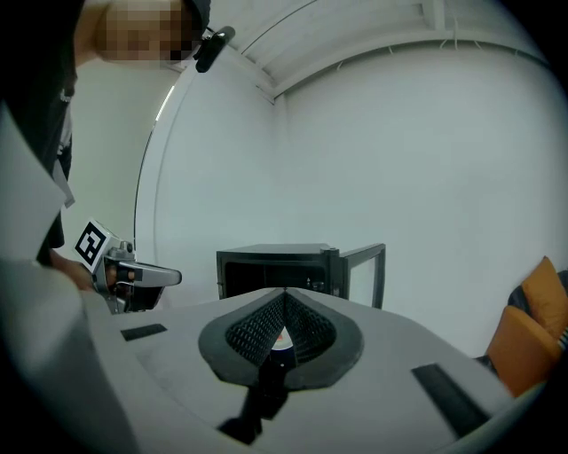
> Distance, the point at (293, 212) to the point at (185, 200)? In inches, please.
29.7
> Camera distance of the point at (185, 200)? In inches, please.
25.0
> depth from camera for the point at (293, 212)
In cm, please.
107.8
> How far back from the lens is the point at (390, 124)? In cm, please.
68.3
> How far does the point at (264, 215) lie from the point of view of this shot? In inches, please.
41.8
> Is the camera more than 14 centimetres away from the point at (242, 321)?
No.
